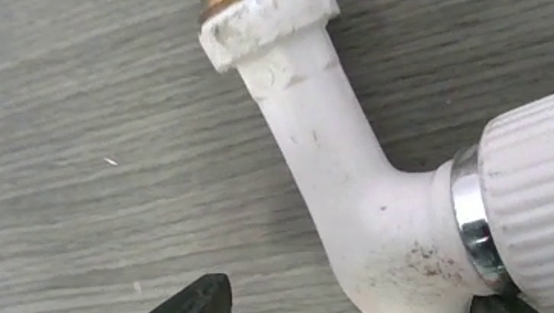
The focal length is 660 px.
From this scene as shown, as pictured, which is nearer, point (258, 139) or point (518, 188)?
point (518, 188)

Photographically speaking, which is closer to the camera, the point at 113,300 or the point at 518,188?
the point at 518,188

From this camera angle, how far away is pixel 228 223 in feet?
0.55

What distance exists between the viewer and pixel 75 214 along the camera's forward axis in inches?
7.29

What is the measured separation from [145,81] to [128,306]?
0.212 feet

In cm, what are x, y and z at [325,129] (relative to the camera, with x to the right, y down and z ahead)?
(1.0, -0.5, 12.8)

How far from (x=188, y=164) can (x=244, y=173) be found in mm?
15

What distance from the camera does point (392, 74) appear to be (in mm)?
141

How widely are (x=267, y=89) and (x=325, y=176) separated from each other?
0.02 meters

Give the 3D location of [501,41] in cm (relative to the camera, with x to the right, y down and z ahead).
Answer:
(4.5, -2.3, 13.0)

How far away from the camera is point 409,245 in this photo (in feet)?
0.40

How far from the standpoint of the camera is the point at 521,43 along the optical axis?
0.13 m

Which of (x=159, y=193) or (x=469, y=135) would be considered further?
(x=159, y=193)

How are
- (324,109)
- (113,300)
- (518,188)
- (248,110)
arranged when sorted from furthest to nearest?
(113,300)
(248,110)
(324,109)
(518,188)

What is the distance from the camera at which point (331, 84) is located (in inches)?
5.02

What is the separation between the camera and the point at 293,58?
0.12 m

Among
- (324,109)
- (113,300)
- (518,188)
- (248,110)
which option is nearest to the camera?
(518,188)

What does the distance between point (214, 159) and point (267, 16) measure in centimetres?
5.1

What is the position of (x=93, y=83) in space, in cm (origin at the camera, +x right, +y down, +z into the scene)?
(-4.4, -1.8, 17.0)

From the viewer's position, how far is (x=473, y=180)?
113 mm

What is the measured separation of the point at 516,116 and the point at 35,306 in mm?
153

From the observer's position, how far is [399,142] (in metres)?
0.14

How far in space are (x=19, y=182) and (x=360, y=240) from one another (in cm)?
10.7
